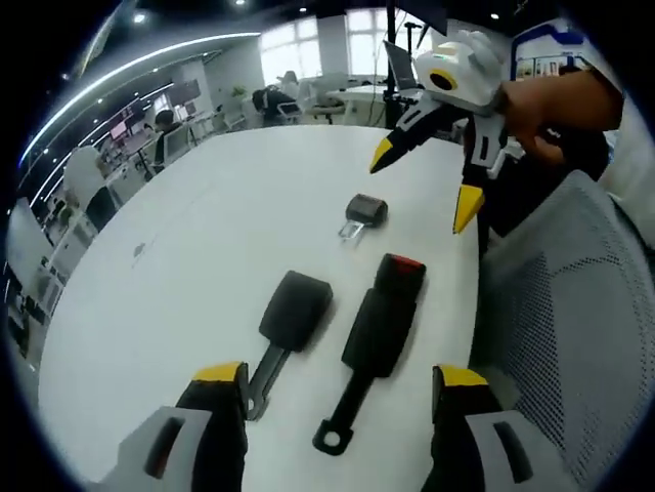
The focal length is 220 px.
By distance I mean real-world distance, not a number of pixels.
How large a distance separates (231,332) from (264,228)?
0.158 meters

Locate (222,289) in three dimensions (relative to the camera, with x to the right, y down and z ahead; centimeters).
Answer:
(-13.6, 3.7, 23.7)

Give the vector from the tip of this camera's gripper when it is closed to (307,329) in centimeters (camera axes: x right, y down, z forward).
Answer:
(-2.9, 0.6, 7.4)

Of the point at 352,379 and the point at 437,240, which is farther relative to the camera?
the point at 437,240

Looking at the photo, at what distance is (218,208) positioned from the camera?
1.137 feet

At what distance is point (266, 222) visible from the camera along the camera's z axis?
30.9 cm

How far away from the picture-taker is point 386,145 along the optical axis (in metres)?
0.201

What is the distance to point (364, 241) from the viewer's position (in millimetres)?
274

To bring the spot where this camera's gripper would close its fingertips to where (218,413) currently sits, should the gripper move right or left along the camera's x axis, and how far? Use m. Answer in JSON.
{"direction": "left", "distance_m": 0.048}

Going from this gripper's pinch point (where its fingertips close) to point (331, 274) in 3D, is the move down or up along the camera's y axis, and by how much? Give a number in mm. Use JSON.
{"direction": "up", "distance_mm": 41}

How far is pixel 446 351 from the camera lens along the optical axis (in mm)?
178

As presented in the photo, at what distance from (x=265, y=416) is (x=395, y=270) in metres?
0.187

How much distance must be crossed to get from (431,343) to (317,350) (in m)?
0.110

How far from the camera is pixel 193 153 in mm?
638

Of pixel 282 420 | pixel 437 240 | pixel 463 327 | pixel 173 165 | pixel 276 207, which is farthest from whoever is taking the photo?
pixel 173 165

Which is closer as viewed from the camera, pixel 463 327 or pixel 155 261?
pixel 463 327

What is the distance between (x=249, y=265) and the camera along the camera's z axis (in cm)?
25.9

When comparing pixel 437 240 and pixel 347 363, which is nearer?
pixel 347 363

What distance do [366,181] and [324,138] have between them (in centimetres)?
27.3

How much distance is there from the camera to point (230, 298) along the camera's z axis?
0.230m

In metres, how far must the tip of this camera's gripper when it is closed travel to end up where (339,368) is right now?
0.073

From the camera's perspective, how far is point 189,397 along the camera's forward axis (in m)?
0.062

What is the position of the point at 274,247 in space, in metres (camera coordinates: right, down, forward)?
(-0.079, -0.015, 0.276)

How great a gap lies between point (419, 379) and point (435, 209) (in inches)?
9.92

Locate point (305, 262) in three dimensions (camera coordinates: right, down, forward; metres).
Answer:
(-0.035, 0.005, 0.257)

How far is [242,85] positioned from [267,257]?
144.95 inches

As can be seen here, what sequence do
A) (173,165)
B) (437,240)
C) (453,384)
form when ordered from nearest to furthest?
1. (453,384)
2. (437,240)
3. (173,165)
